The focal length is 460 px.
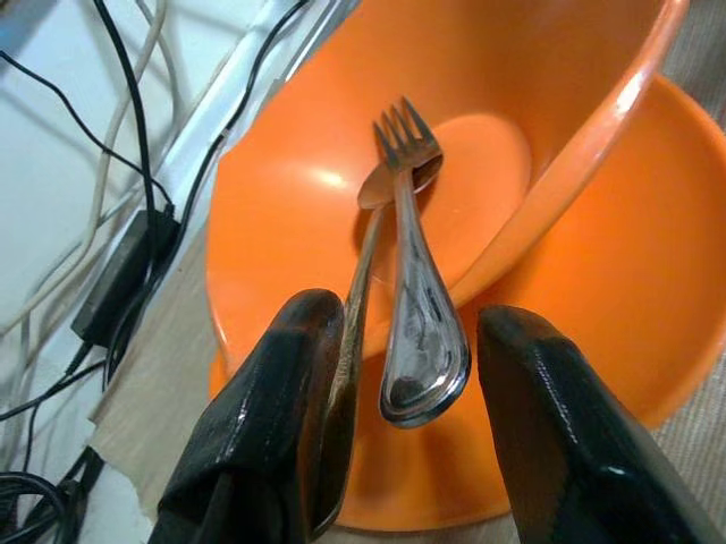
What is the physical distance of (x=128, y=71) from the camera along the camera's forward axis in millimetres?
392

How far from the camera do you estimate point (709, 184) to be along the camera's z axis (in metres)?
0.12

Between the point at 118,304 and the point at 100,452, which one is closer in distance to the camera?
the point at 100,452

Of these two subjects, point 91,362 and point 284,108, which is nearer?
point 284,108

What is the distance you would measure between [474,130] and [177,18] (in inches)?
15.38

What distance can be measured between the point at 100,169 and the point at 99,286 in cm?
11.3

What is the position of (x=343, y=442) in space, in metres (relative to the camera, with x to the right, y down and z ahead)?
(-0.004, 0.033, 0.091)

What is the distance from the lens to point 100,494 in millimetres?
323

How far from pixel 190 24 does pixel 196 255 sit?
0.833 ft

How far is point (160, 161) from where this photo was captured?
47.7 centimetres

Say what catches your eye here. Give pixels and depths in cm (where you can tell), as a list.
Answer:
- fork [411, 307]: 10.5 cm
- spoon [361, 260]

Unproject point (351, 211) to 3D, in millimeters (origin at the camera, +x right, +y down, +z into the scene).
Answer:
(-7, -36, 243)

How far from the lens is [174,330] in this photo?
0.35 metres

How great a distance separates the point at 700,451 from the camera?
0.11 m

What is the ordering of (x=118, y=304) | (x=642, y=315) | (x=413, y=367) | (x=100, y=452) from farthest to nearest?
(x=118, y=304) → (x=100, y=452) → (x=642, y=315) → (x=413, y=367)

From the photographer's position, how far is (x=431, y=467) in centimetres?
14.5

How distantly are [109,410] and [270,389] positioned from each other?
1.148ft

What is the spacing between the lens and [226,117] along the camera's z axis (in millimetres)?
490
